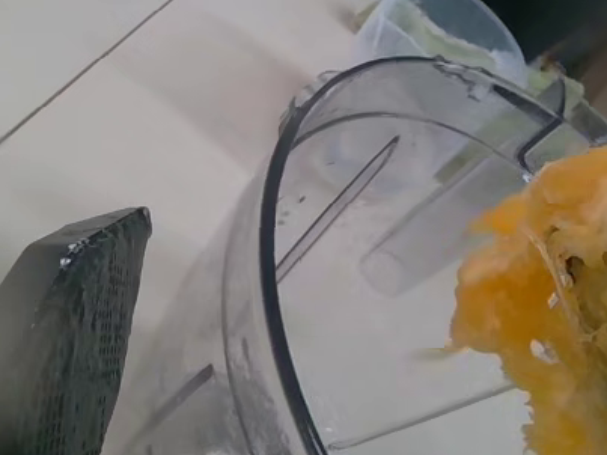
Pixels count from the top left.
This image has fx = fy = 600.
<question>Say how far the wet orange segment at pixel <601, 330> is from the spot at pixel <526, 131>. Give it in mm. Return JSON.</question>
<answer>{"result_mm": 89}</answer>
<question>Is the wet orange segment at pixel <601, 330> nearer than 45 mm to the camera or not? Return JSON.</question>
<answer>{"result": false}</answer>
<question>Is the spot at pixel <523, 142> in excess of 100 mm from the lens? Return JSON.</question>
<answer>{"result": true}</answer>
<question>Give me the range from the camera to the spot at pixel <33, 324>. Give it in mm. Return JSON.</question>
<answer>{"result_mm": 61}</answer>
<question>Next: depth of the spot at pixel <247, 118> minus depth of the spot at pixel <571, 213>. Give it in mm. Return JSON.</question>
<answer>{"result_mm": 254}</answer>
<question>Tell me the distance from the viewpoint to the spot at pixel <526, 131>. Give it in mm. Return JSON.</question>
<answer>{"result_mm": 166}</answer>
